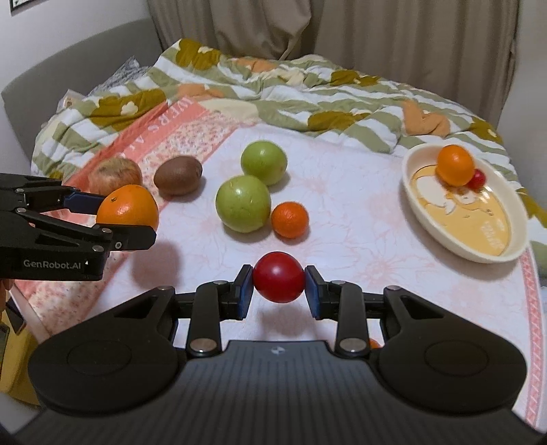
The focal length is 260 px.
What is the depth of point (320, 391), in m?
0.042
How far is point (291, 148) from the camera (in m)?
0.359
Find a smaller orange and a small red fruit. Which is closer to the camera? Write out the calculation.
Smaller orange: at (455, 165), depth ≈ 26.8 cm
Small red fruit: at (279, 277), depth ≈ 13.1 cm
Compare the depths: 13.1 < 26.8
Closer: small red fruit
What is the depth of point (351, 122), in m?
0.708
